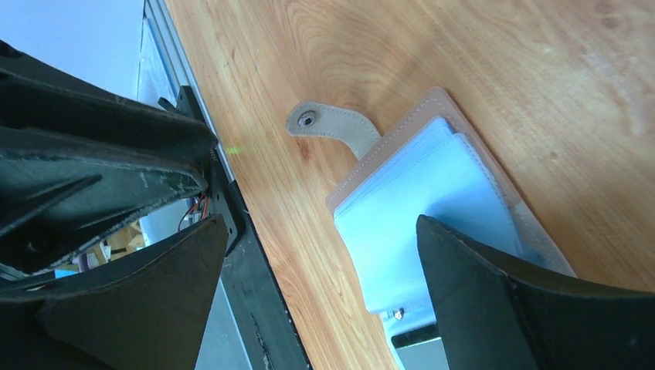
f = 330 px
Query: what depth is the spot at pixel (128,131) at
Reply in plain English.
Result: Roughly 13.2 centimetres from the viewpoint.
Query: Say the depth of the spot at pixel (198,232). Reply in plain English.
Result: The depth is 11.5 centimetres.
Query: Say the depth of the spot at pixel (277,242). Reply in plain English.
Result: Looks like 27.9 centimetres.
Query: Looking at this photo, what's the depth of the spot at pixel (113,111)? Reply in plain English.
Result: I'd say 12.6 centimetres.
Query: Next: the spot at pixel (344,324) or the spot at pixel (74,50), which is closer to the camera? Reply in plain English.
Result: The spot at pixel (344,324), I think.
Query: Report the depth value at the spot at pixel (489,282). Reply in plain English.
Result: It's about 8.3 centimetres away.
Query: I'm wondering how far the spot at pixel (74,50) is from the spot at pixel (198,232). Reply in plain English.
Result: Around 56.1 centimetres.
